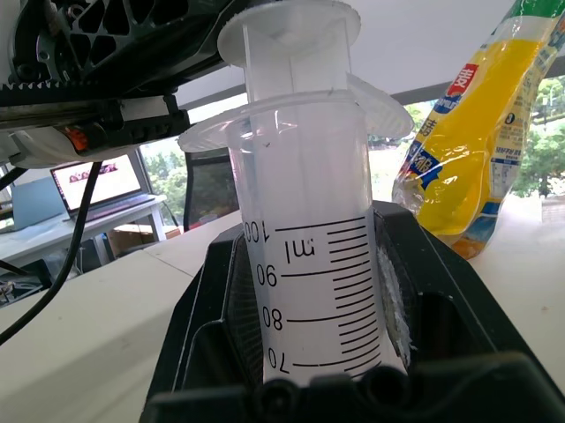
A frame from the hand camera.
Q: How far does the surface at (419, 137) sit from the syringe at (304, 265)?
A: Roughly 0.282 m in a straight line.
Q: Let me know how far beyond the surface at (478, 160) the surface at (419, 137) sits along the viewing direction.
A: The surface at (419, 137) is farther by 0.063 m.
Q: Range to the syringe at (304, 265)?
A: The camera is 0.078 m from the syringe at (304, 265).
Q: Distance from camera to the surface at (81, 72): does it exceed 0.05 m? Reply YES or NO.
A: YES
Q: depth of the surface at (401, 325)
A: Approximately 0.070 m.
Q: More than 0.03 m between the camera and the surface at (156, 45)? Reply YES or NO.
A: YES
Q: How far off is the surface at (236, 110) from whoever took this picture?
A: That's 0.078 m.
